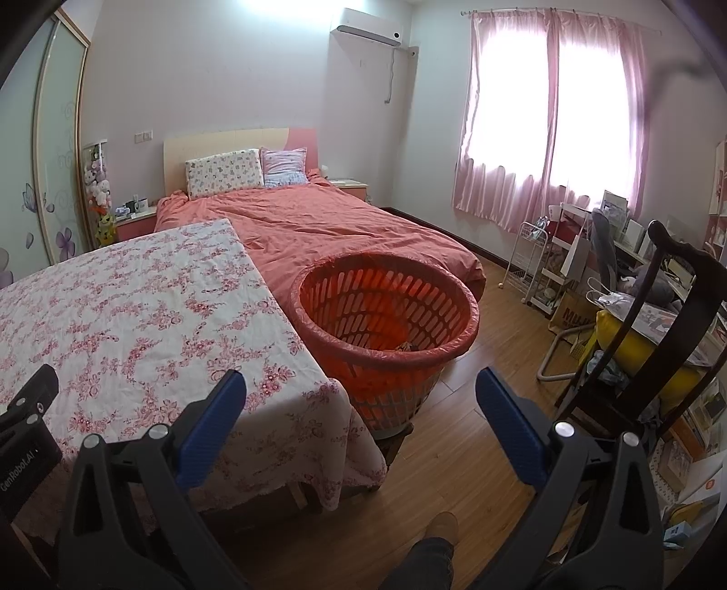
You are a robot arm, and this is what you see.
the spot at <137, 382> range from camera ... 0.20 m
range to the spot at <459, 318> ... 0.43 m
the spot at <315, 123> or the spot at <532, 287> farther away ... the spot at <315, 123>
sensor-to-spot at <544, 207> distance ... 1.83 m
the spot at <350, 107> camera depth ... 2.55 m
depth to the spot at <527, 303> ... 1.89 m
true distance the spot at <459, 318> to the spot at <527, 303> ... 1.84 m
